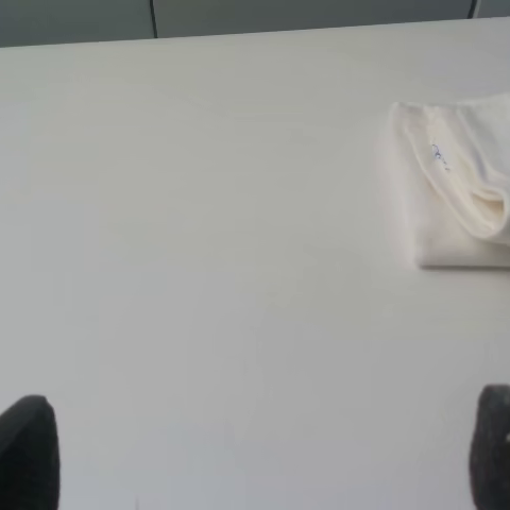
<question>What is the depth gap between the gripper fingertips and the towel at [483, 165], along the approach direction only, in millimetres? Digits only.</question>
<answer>361</answer>
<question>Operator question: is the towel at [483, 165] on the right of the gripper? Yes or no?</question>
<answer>yes</answer>
